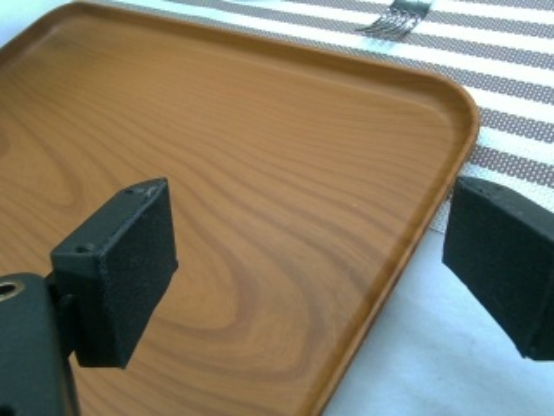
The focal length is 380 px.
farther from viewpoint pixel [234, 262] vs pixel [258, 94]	pixel [258, 94]
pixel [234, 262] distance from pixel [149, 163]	0.087 m
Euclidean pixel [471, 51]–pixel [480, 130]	0.057 m
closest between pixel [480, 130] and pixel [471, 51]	pixel [480, 130]
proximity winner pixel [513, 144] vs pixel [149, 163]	pixel [513, 144]
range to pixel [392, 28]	0.226 m
